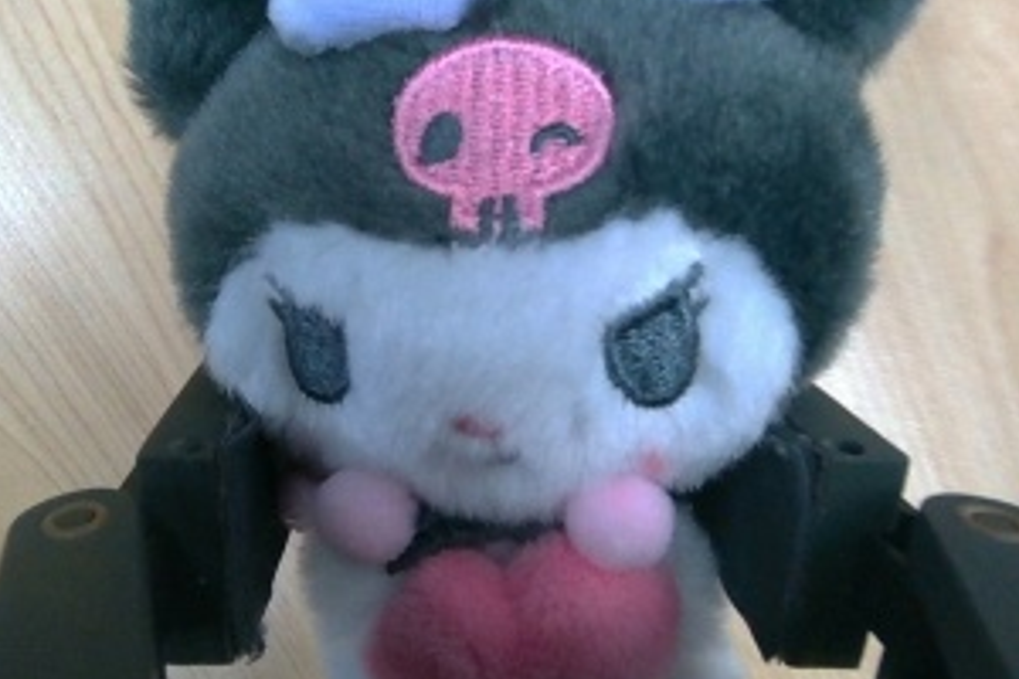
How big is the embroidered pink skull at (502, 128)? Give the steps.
Real span ≈ 1.5 cm
Edges: (439, 191), (572, 59)
Apparent span = sqrt((572 - 439)^2 + (191 - 59)^2) = 187 px
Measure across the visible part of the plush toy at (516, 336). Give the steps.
Real span ≈ 6.4 cm
Edges: (202, 336), (837, 336)
Apparent span = 837 - 202 = 635 px
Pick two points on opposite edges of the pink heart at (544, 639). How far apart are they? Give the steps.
Real span ≈ 3.0 cm
Edges: (371, 639), (674, 639)
Apparent span = 674 - 371 = 303 px
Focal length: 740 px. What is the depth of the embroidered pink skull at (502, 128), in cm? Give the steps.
Depth = focal length * real span / apparent span = 740 * 1.5 / 187 = 5.9 cm
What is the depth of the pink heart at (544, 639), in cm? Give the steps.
Depth = focal length * real span / apparent span = 740 * 3.0 / 303 = 7.3 cm
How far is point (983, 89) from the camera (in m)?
0.16
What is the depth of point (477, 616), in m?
0.07
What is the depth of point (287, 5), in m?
0.06
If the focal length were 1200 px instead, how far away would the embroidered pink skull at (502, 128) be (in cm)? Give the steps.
Depth = focal length * real span / apparent span = 1200 * 1.5 / 187 = 9.6 cm
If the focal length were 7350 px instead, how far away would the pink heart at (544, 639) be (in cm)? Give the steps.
Depth = focal length * real span / apparent span = 7350 * 3.0 / 303 = 72.8 cm
